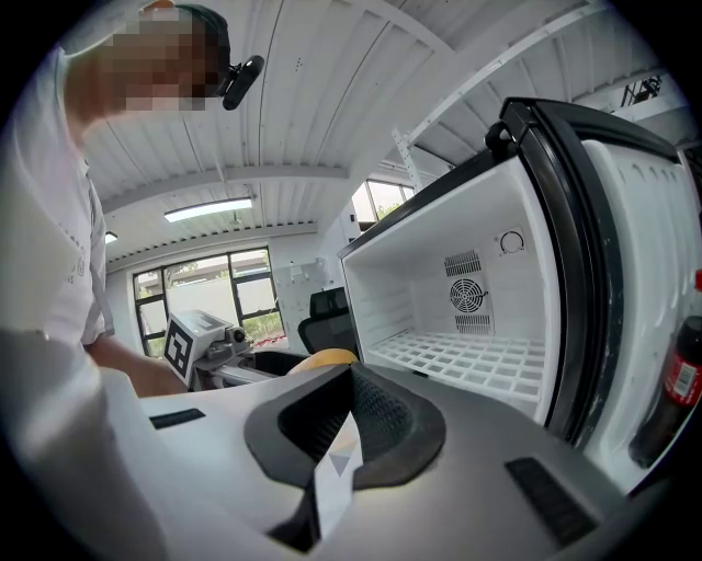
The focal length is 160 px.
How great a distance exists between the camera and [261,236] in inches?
126.78

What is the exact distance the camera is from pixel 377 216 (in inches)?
169.27

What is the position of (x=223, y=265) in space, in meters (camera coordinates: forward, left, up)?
(3.104, 2.846, 0.331)

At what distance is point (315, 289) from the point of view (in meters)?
3.380

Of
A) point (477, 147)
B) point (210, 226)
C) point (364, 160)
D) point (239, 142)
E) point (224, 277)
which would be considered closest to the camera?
point (477, 147)

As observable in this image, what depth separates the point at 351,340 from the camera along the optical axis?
38.89 inches

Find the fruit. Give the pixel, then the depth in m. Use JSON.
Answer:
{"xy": [321, 356], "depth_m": 0.169}

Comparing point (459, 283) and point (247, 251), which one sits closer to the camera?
point (459, 283)

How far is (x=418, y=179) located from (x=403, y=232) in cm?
68.9

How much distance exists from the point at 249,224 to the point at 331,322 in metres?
3.112

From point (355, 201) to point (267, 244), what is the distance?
251.0 centimetres

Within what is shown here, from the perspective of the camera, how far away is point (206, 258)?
2.956m

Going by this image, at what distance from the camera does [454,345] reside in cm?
29.0

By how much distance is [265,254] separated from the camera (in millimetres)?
3493

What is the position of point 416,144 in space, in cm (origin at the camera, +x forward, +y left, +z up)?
(72.9, -35.3, 75.8)

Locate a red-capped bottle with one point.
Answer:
(679, 377)

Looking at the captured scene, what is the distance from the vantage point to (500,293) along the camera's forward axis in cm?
27.0

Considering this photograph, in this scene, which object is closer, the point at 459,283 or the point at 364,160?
the point at 459,283

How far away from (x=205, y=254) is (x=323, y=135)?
10.968 feet
